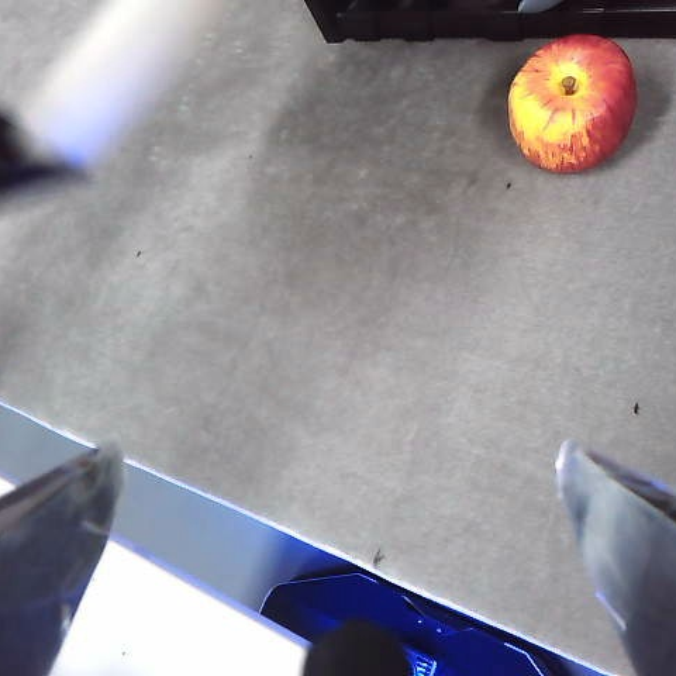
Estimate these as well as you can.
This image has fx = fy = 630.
1. In the wrist view, how should the gripper be shifted to sit in line with the apple, in cm? Roughly is fine.
right 12 centimeters; up 7 centimeters
2. Would moving the gripper 60 centimeters in its pointing direction leave it still before the apple? True or false?
false
